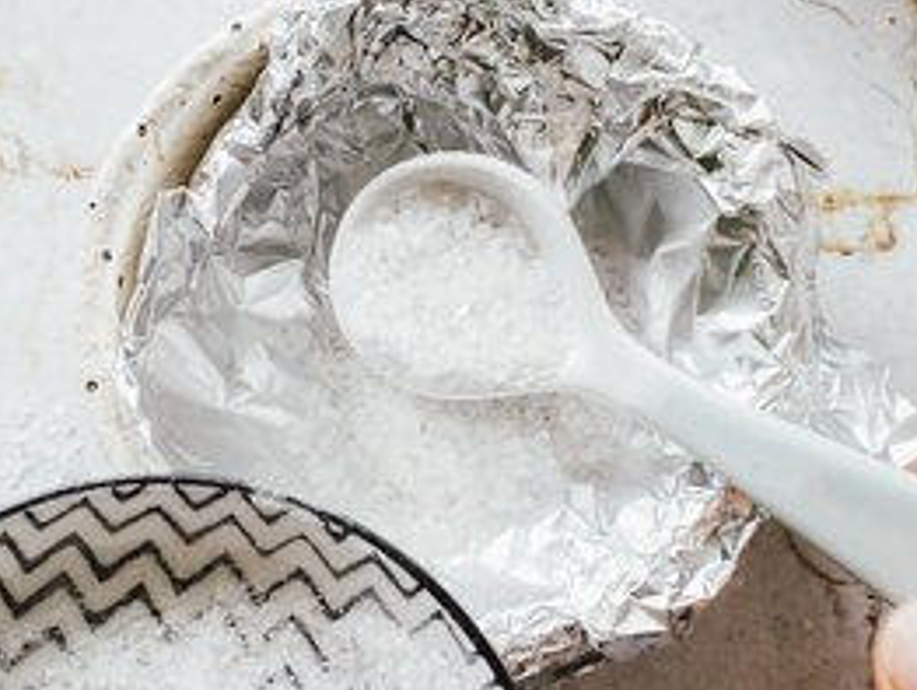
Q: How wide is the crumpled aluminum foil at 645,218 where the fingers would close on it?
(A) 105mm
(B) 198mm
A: A
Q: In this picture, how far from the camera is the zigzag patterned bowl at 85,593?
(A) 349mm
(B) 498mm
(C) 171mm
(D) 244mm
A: B
